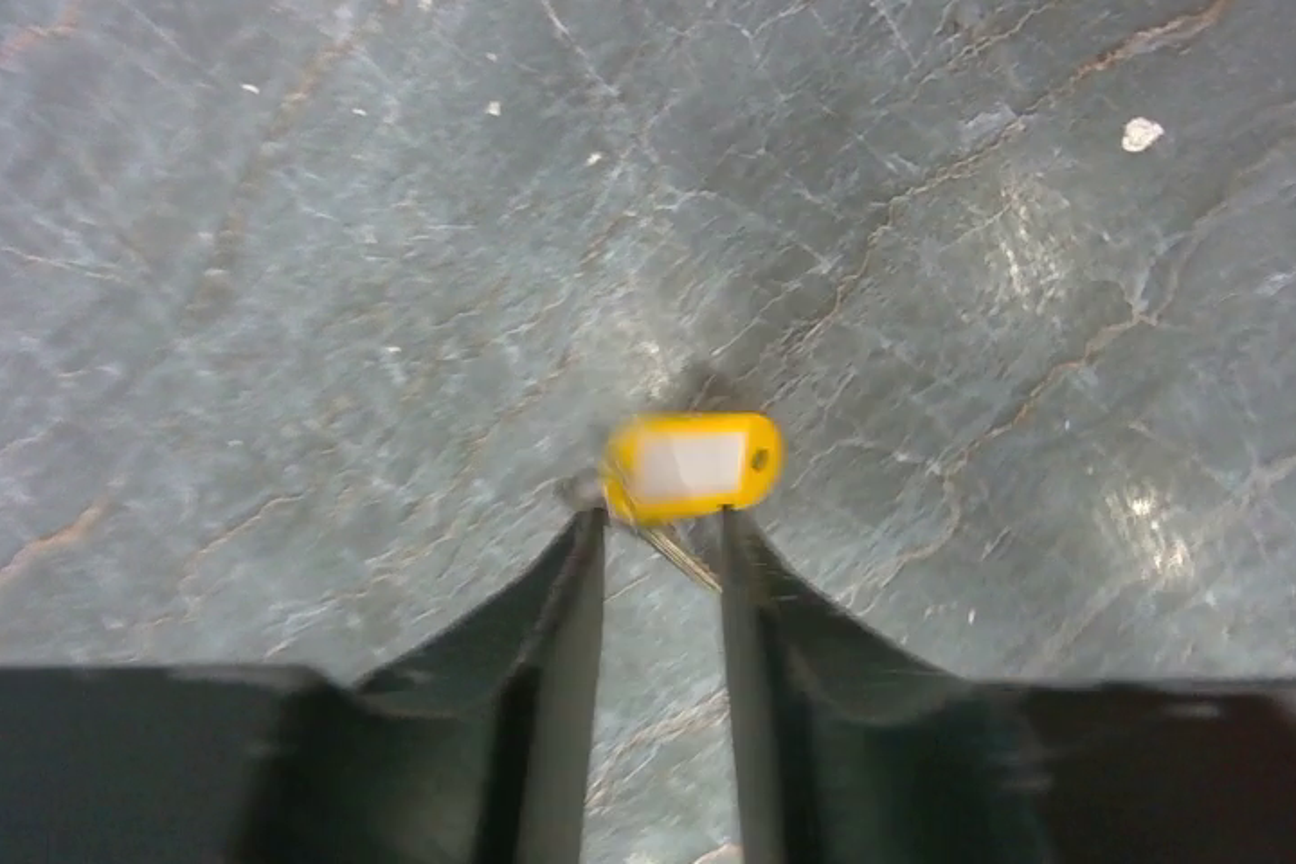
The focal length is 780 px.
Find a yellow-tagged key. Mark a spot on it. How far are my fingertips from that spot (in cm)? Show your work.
Where the fingertips would meet: at (662, 531), depth ≈ 14.9 cm
Yellow-tagged key: at (693, 463), depth ≈ 17.1 cm
Ahead = object depth - fingertip depth = 17.1 - 14.9 = 2.2 cm
Right of the fingertips ≈ 0.7 cm
Down from the fingertips ≈ -1.2 cm
Straight-line distance = sqrt(ahead^2 + right^2 + down^2) = sqrt(2.2^2 + 0.7^2 + (-1.2)^2) = 2.6 cm
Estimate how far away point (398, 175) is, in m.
0.185
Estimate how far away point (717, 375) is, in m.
0.182
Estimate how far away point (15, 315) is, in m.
0.218
